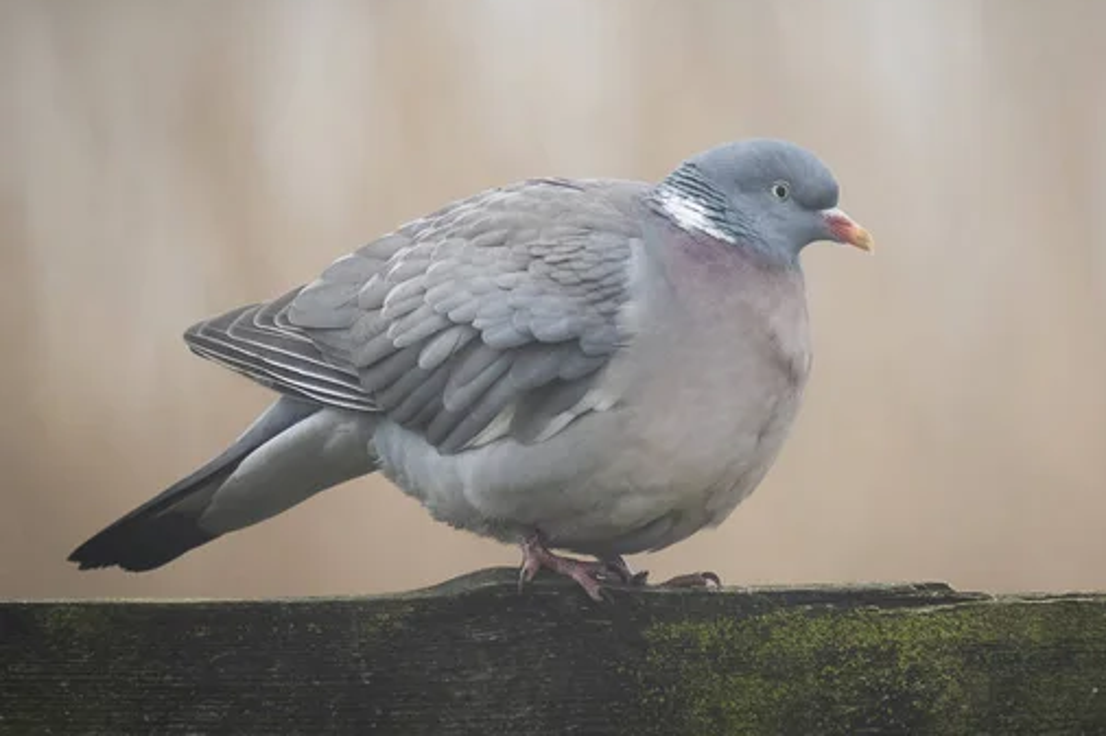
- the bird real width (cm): 19.5
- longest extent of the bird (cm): 40.0
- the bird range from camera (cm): 110.6
